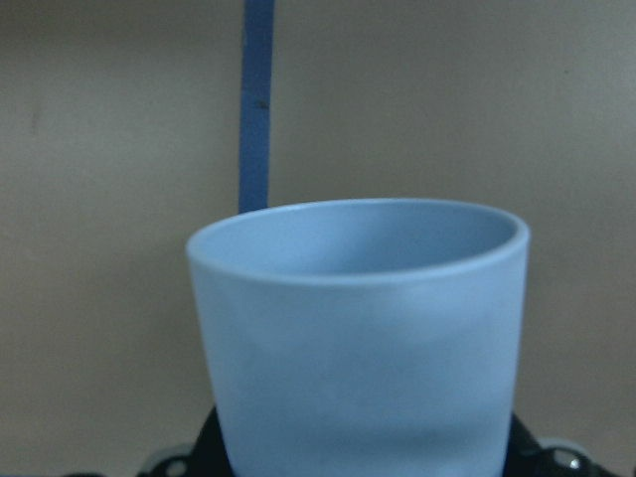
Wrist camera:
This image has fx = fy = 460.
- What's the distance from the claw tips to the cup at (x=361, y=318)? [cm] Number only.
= 7.5
